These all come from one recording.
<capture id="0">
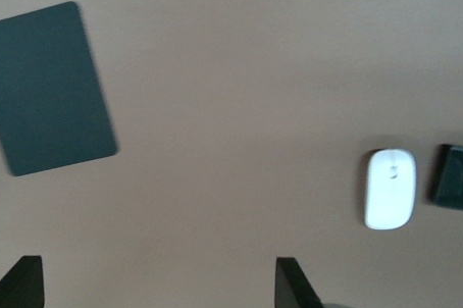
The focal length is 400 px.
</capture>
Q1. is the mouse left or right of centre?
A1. right

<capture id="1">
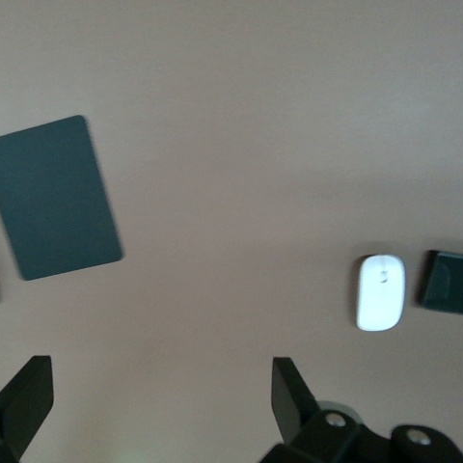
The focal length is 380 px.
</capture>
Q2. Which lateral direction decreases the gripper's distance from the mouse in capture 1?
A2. right

